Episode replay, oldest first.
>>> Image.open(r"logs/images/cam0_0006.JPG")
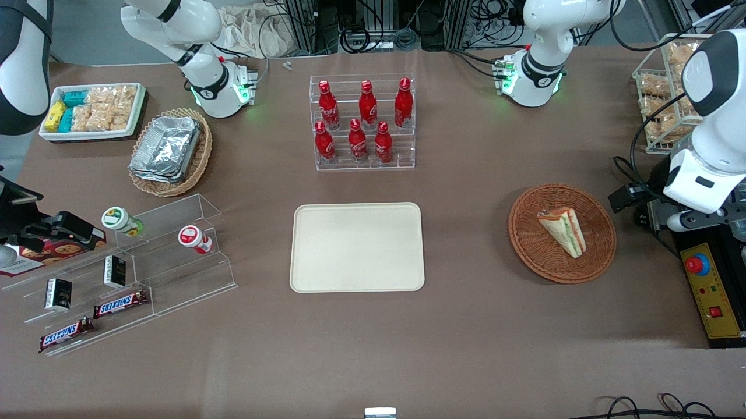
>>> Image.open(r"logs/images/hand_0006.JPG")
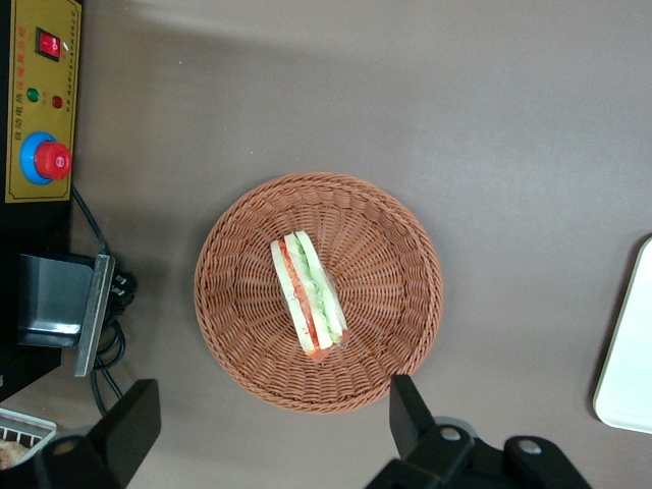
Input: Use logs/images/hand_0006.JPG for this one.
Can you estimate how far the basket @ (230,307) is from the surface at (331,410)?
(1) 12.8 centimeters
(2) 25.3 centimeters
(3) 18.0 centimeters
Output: 3
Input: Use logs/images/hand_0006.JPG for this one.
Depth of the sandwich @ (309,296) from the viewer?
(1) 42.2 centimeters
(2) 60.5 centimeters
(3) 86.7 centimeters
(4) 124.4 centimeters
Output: 1
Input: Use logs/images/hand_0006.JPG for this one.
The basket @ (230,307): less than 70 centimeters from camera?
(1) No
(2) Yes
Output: 2
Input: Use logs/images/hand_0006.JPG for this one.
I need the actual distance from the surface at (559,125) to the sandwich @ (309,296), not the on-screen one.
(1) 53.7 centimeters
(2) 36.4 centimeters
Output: 2
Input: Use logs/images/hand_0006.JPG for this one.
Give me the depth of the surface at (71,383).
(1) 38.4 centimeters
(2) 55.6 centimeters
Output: 2
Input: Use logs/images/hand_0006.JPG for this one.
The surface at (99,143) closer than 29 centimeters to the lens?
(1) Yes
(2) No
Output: 2
